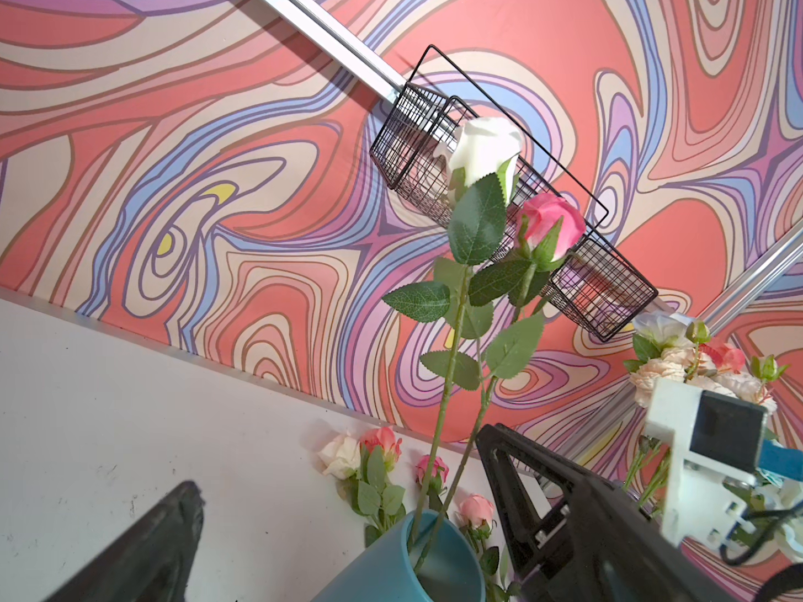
Which of the blue vase seen at (x=377, y=596) or the green stem seen at (x=465, y=279) leaves more empty space between itself and the bottom of the image?
=> the green stem
Which direction, left or right, do you sweep the green stem seen at (x=465, y=279) to get it farther from the gripper, as the camera sees it?
=> right
